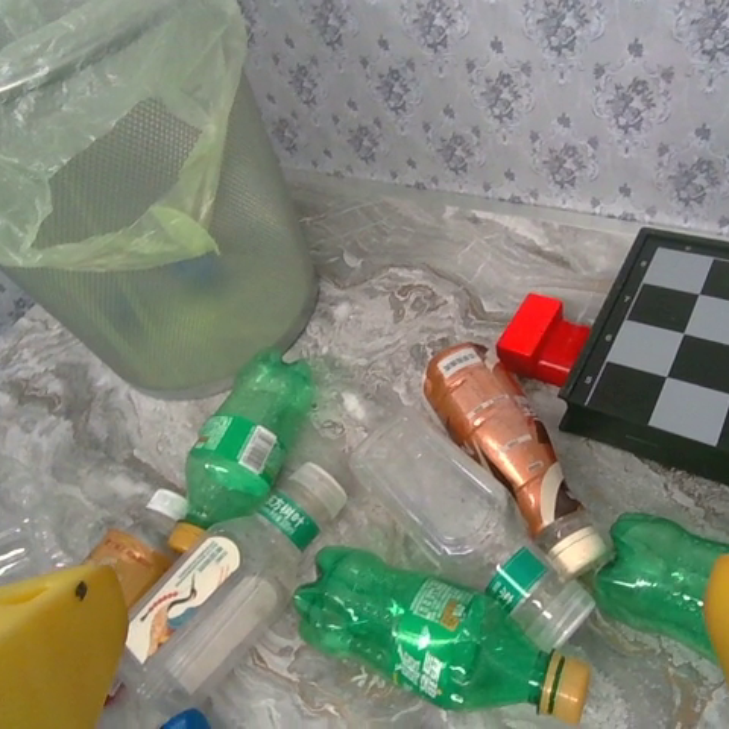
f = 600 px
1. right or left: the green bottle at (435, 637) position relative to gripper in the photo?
right
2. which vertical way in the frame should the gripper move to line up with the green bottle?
down
